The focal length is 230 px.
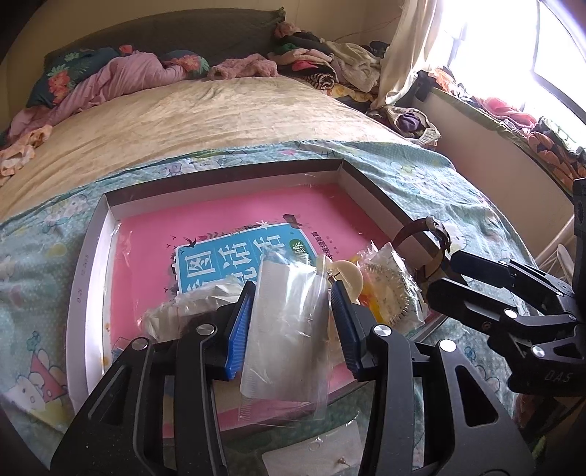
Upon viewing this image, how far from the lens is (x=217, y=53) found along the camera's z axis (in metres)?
1.231

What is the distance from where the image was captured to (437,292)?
9.6 centimetres

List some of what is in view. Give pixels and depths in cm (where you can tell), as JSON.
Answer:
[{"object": "pink book", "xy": [234, 234], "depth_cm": 20.5}, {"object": "clear plastic bag", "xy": [285, 329]}]

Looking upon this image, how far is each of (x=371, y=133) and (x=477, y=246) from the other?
0.398 m

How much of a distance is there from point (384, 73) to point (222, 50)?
4.036ft

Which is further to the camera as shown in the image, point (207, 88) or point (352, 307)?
point (207, 88)

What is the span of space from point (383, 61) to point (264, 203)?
1782 millimetres

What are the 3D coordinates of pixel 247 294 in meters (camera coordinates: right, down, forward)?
(-0.021, 0.028, 0.102)

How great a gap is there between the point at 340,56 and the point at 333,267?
179.4 cm

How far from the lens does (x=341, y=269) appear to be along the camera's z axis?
0.150 meters

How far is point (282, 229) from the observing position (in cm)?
21.8

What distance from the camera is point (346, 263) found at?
0.153m

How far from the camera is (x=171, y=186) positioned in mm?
211

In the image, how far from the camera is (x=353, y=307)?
9.2 cm

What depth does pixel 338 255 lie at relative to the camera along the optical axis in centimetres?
20.3

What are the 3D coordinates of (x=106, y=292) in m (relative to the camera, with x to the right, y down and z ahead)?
(-0.159, 0.050, 0.139)

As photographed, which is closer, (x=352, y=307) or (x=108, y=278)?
(x=352, y=307)

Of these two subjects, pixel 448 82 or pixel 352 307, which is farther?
pixel 448 82
